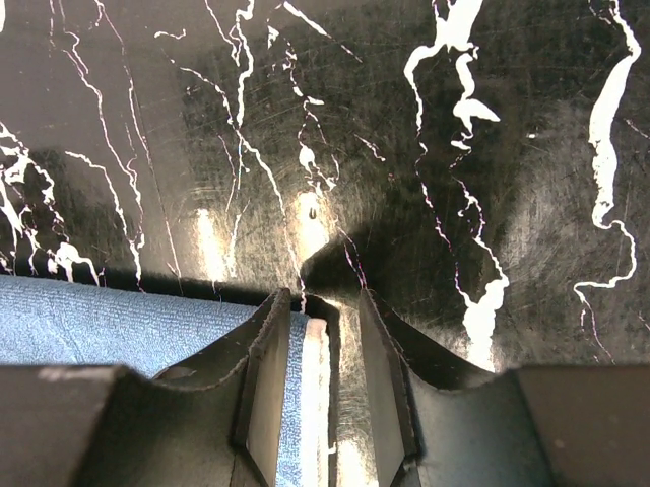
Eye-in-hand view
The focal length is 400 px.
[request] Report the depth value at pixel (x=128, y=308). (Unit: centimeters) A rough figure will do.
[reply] Roughly 17 cm.
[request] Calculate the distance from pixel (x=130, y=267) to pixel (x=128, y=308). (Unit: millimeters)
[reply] Roughly 23 mm.
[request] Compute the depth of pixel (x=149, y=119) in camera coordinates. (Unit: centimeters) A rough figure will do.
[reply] Roughly 16 cm.
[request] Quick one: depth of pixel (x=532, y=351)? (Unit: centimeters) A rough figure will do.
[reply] Roughly 14 cm.
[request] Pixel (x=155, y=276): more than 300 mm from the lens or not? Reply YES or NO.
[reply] NO.
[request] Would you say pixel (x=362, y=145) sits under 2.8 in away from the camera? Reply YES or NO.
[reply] NO.
